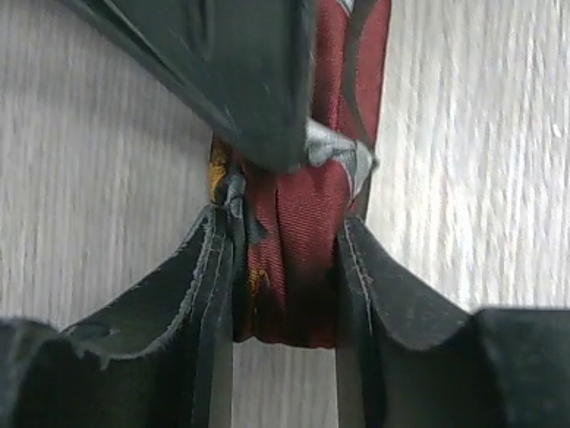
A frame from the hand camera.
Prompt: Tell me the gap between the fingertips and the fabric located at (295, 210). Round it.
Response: ~0.02 m

